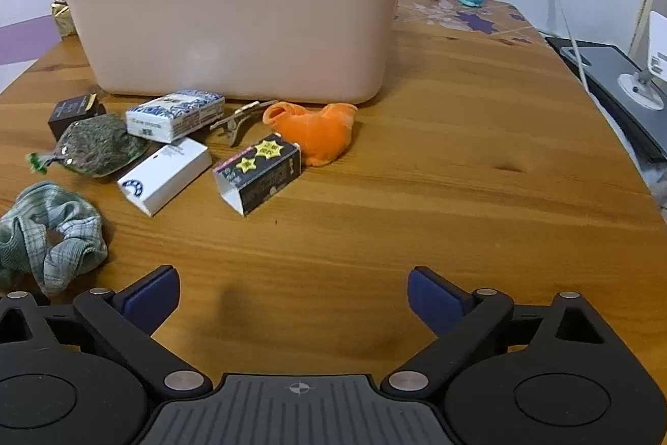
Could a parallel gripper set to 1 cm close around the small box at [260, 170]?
No

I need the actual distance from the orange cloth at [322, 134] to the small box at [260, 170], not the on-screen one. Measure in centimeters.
5.5

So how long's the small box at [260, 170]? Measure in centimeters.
5.7

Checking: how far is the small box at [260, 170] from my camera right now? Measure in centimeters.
22.8

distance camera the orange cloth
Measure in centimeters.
25.7

